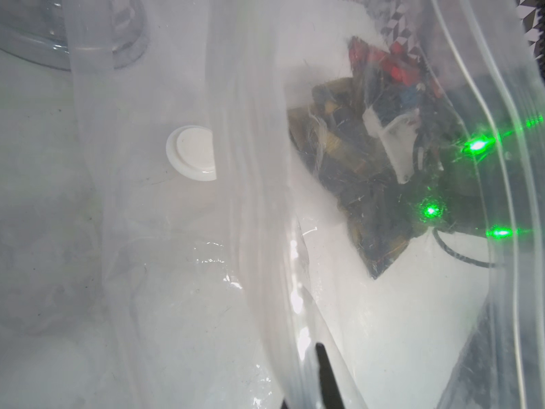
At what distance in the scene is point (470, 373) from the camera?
1.066 feet

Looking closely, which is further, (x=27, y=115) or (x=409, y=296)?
(x=409, y=296)

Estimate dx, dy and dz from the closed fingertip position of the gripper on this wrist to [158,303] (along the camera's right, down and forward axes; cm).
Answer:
(-10.5, 2.6, 11.0)

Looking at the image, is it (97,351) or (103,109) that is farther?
(103,109)

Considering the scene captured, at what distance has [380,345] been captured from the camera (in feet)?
0.911

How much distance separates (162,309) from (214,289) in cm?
4.4

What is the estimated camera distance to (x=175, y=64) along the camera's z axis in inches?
10.68

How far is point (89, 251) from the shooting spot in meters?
0.197

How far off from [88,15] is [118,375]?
29.5 cm

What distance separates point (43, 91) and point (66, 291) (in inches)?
6.31

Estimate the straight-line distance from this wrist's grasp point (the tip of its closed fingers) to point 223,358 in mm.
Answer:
149

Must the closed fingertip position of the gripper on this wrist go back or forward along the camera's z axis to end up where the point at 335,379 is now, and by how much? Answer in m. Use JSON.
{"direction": "back", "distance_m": 0.026}

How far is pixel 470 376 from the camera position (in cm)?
32.3

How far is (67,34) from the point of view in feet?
0.742

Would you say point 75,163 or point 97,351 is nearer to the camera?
point 97,351

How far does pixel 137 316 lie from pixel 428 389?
37.3 centimetres

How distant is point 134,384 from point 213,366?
5.9cm

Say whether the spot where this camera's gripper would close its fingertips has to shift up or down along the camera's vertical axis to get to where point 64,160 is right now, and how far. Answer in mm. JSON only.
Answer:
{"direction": "up", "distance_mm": 88}

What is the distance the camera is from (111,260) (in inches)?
7.91

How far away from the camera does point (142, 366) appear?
18.6 cm

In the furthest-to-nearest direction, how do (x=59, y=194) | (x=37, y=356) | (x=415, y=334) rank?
(x=415, y=334) > (x=59, y=194) > (x=37, y=356)

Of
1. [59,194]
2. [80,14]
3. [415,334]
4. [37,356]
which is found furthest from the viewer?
[415,334]

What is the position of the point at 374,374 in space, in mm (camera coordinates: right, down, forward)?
(125, 195, 263)

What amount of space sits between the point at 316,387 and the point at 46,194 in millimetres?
241

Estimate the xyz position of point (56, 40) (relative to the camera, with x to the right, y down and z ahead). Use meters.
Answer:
(-0.185, -0.133, 0.222)

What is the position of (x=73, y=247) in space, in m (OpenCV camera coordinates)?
(-0.156, 0.032, 0.195)

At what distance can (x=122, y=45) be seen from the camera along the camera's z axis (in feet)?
0.807
